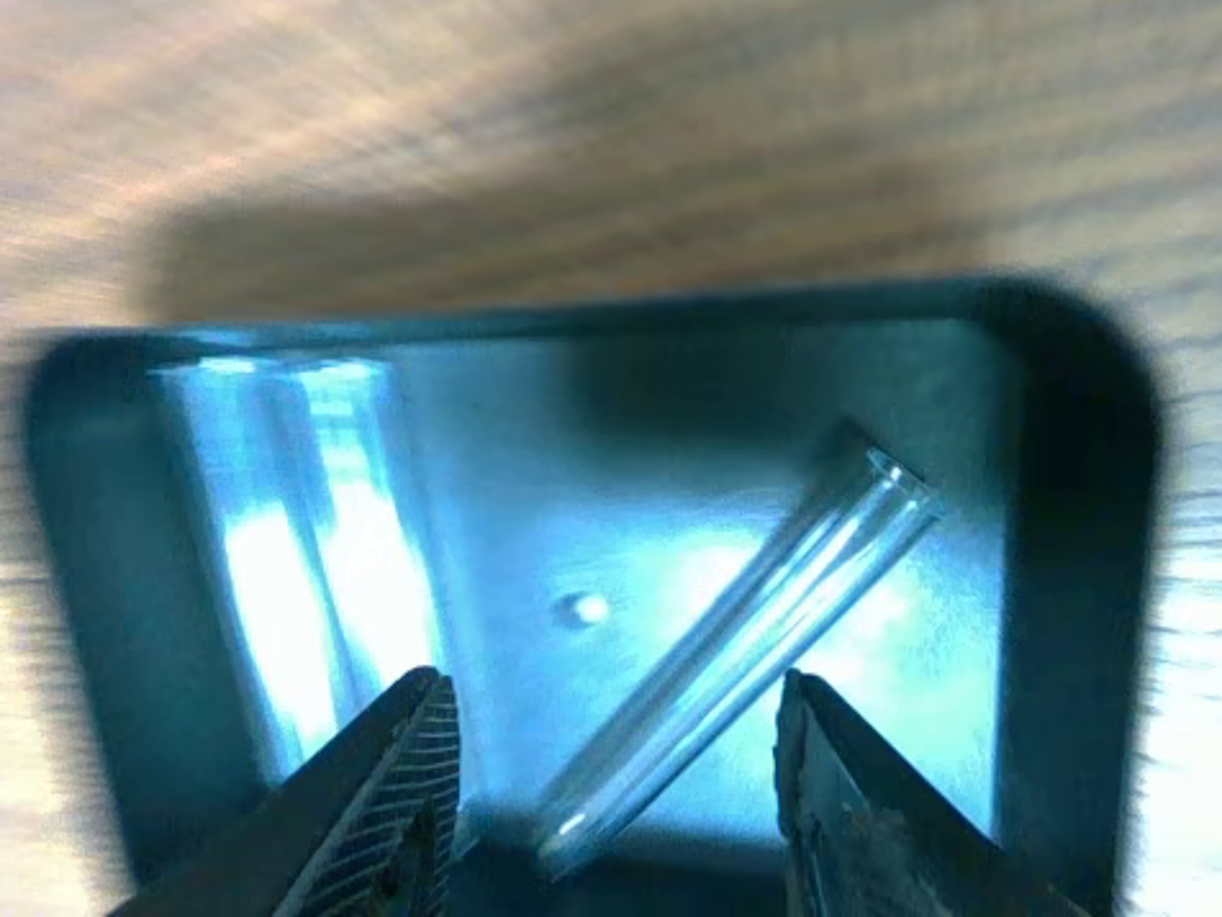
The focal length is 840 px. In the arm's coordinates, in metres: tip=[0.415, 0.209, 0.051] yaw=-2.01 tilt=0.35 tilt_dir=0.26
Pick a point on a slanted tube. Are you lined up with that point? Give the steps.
Slanted tube: pixel (750, 630)
Where the gripper would land: (701, 540)
Gap right in the picture ~ 0.011 m
Gap up in the picture ~ -0.018 m
Picture right, in the arm's axes = (cos(yaw), sin(yaw)) = (cos(-2.01), sin(-2.01)) = (-0.425, -0.905)
Picture up, in the arm's axes = (-sin(yaw), cos(yaw)) = (0.905, -0.425)
Move = gap right * picture right + gap up * picture up = 0.011 * (-0.425, -0.905) + (-0.018) * (0.905, -0.425) = (-0.021, -0.002) m
Target = tip + move = (0.415, 0.209) + (-0.021, -0.002) = (0.394, 0.207) m
Length of the move = sqrt((-0.021)**2 + (-0.002)**2) = 0.021 m
Lined up (within 0.02 m)? 0.021 >= 0.02, so no
